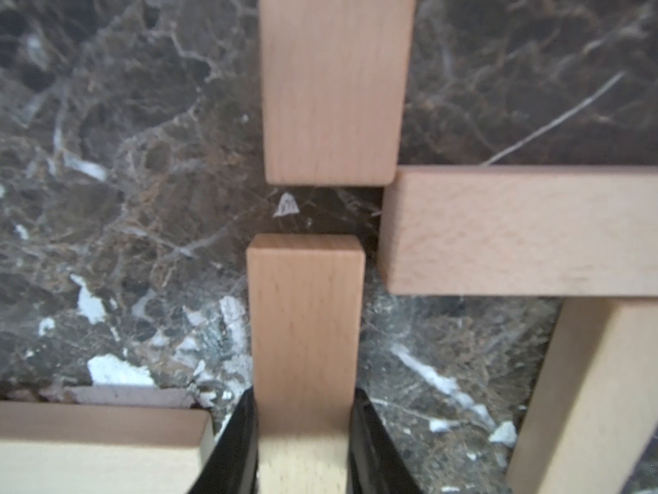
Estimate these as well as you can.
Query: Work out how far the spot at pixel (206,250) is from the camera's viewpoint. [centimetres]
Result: Roughly 8.0 centimeters
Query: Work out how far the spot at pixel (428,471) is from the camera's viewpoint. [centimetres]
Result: Roughly 12.2 centimeters
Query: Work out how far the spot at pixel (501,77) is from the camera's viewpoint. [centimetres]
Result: Roughly 7.2 centimeters
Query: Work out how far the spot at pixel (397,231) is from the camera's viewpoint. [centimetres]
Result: Roughly 6.9 centimeters
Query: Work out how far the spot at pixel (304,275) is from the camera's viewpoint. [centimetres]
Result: Roughly 6.8 centimeters
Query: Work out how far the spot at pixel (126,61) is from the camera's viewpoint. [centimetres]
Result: Roughly 6.2 centimeters
